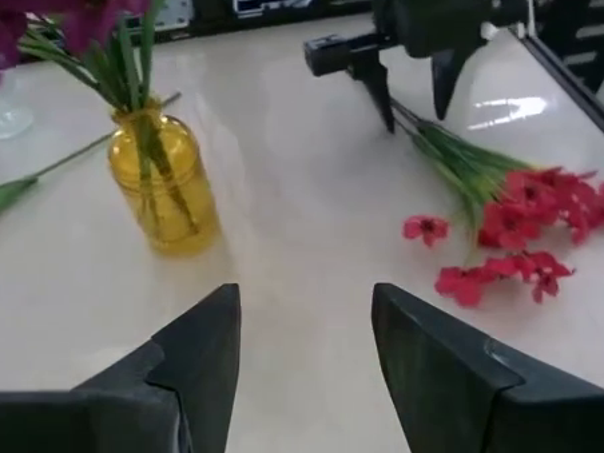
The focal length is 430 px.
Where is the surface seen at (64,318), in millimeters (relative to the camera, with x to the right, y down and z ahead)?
(-182, 71, 317)

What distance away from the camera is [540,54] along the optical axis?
0.519m

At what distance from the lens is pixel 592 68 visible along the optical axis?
709 mm

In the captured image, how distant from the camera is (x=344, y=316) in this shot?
313mm

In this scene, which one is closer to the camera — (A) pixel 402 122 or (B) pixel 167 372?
(B) pixel 167 372

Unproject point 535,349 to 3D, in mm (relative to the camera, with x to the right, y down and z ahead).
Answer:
(151, 80, 294)

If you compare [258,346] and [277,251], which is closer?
[258,346]

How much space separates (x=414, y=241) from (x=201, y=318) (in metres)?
0.292

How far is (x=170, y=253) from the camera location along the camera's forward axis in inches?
13.57

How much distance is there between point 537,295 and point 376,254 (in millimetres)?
113

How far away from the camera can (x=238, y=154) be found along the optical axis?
1.413 feet

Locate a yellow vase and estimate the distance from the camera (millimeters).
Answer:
[162,186], 296 millimeters

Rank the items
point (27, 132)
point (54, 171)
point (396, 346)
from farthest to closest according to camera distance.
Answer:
1. point (27, 132)
2. point (54, 171)
3. point (396, 346)

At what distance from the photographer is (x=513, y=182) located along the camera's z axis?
326mm

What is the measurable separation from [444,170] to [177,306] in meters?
0.246

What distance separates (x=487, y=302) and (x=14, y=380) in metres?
0.339

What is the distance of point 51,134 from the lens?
18.36 inches

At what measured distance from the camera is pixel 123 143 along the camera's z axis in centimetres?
28.3
